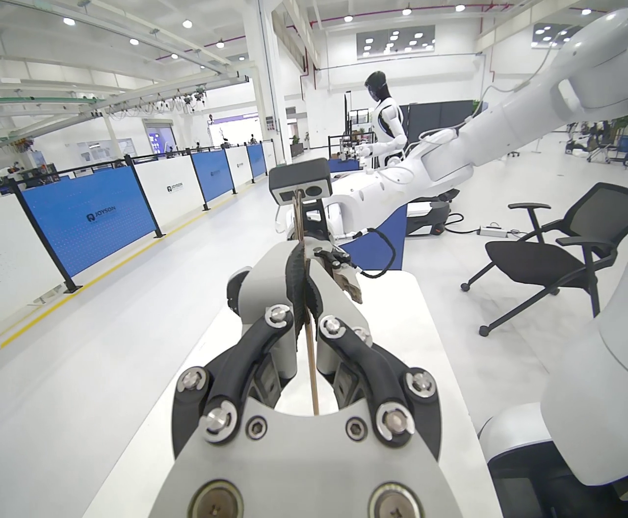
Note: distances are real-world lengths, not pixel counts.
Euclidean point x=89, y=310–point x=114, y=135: 4827 millimetres
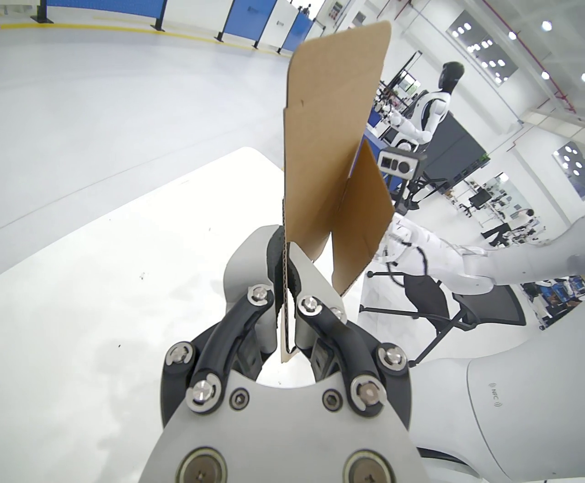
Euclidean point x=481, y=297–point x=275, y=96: 3676 millimetres
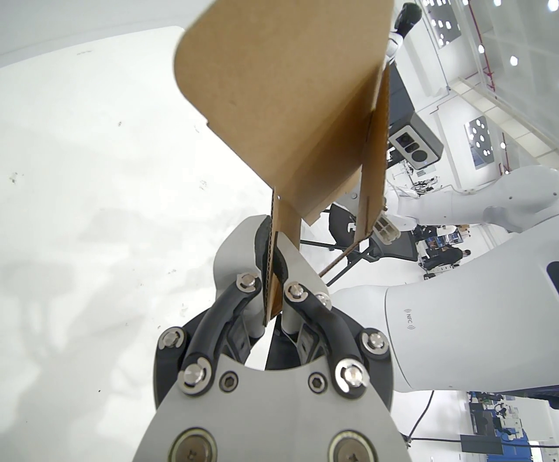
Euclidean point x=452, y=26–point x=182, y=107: 7555 millimetres
